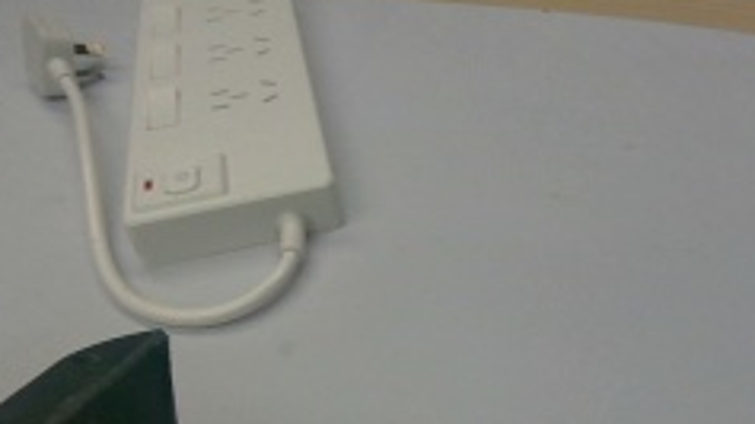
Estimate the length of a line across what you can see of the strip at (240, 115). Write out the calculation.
Real span ≈ 8.7 cm
Opposite edges: (133, 118), (317, 113)
Span in pixels = sqrt((317 - 133)^2 + (118 - 113)^2) = 184 px
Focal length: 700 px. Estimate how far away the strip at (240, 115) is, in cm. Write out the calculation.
Depth = focal length * real span / span in pixels = 700 * 8.7 / 184 = 33.1 cm
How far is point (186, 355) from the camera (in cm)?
25.9
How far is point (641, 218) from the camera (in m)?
0.298
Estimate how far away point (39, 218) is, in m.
0.314
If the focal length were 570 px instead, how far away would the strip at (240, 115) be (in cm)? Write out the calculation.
Depth = focal length * real span / span in pixels = 570 * 8.7 / 184 = 27.0 cm
